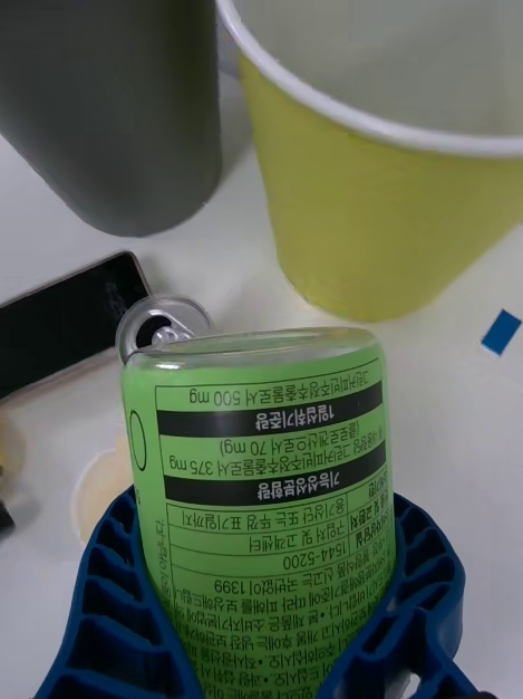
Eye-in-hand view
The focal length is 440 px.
Query: For the point at column 467, row 372 and the point at column 75, row 103, which is farther from the camera?
Result: The point at column 467, row 372.
Query: Order the point at column 85, row 183 and the point at column 156, row 285 by distance to the camera: which is closest?
Result: The point at column 85, row 183.
Query: Please tell me the depth of the point at column 54, row 558 as seen from the camera. (in metres)
Result: 0.318 meters.
